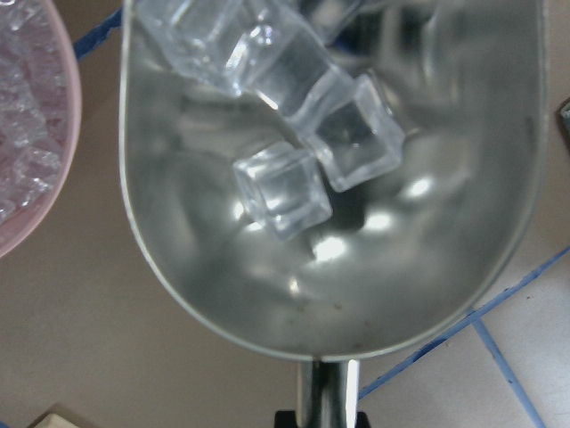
Question: How much is the width of the ice at pixel x=283, y=195 in centimetres? No need to be exact.
Answer: 3

Question: How far back from the lens is the ice at pixel x=283, y=195 in centimetres? No need to be exact.
Answer: 14

